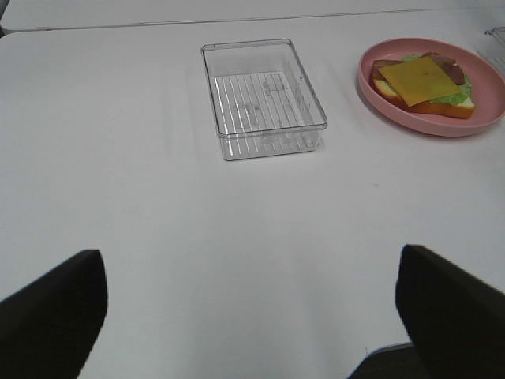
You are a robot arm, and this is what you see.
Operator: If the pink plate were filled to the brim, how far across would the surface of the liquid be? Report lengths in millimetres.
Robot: 194
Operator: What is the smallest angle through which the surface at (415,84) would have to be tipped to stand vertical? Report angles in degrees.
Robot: 88
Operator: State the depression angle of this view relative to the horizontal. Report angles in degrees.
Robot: 52
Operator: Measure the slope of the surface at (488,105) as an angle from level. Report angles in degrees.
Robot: 29
